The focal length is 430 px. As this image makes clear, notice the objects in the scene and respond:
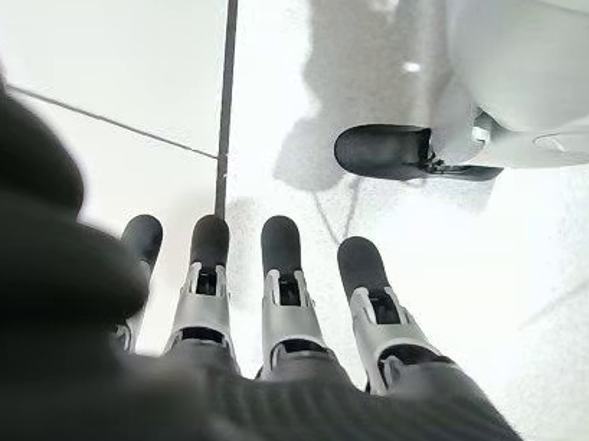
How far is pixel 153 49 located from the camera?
0.359 m

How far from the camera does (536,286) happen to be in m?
0.530

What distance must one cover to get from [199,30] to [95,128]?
8.32 inches

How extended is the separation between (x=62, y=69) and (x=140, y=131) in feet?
0.319

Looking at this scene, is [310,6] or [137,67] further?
[310,6]

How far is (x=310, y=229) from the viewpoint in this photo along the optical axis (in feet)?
1.850

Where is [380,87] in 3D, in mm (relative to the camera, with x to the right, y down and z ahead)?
(101, -162, 556)

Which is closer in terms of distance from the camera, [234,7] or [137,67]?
[137,67]

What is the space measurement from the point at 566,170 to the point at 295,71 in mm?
318

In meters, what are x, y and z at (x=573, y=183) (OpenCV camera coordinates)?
(0.290, -0.039, 0.528)

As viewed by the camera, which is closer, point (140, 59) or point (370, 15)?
point (140, 59)

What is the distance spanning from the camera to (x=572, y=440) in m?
0.518

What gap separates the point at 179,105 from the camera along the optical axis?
1.355 ft

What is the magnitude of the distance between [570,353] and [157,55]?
1.713 feet

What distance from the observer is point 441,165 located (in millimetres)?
504

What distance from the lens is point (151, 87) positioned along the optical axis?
14.26 inches

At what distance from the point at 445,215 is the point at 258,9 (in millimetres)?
352

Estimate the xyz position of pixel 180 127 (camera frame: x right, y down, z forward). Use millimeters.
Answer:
(-113, -95, 419)

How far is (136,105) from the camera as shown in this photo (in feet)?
1.113

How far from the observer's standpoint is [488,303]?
535 millimetres

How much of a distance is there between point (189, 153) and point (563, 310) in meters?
0.432
